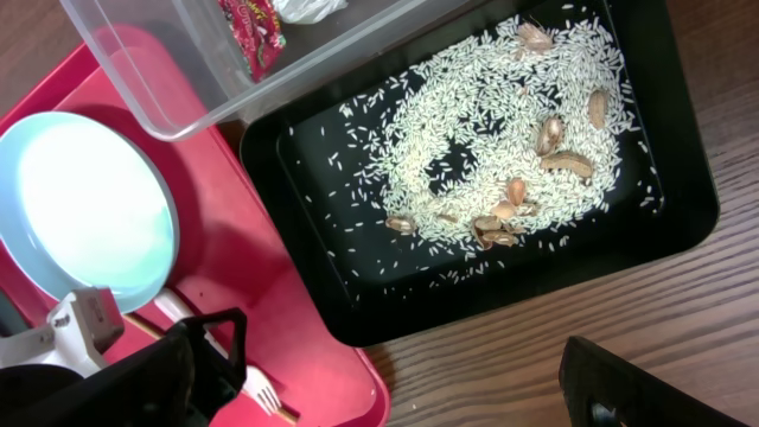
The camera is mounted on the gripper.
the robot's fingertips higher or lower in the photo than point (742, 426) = Higher.
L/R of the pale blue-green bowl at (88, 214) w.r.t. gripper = Left.
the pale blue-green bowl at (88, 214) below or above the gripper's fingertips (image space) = Above.
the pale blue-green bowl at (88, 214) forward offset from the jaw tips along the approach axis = 0.244 m.
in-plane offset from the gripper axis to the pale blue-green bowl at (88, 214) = 0.266 m to the left, then 0.075 m down.
